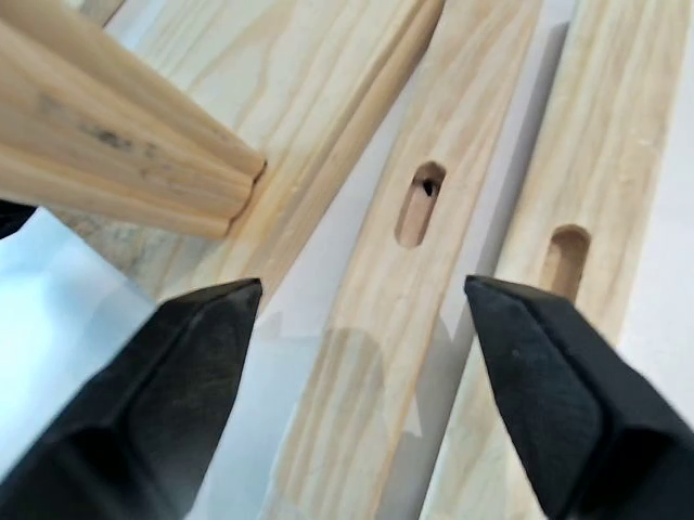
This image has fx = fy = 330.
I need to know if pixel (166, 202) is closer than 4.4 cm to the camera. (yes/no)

No

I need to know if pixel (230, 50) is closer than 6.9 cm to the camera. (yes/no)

No

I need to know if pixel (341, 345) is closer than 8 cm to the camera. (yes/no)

No

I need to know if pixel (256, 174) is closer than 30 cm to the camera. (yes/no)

Yes

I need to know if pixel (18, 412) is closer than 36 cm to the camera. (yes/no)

Yes

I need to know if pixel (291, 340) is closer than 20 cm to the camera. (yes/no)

Yes

